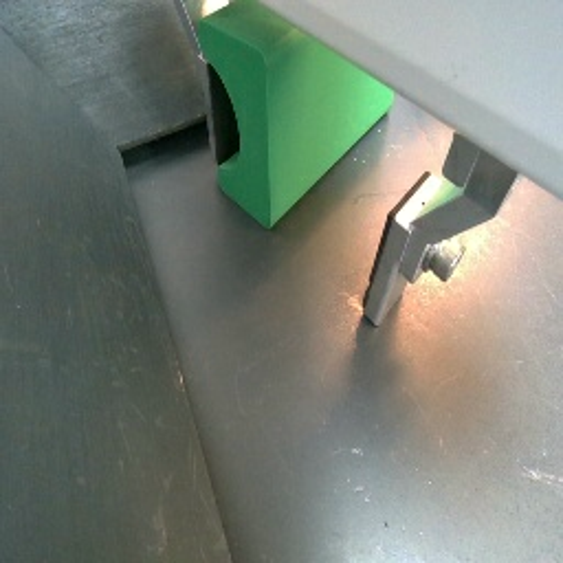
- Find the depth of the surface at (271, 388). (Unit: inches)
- approximately 4.6 inches
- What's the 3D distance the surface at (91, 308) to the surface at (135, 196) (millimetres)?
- approximately 79 millimetres
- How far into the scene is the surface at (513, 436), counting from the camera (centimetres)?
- approximately 10.8 centimetres
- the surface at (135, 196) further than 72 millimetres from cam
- yes
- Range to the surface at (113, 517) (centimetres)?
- approximately 7.1 centimetres
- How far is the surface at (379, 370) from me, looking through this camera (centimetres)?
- approximately 12.0 centimetres
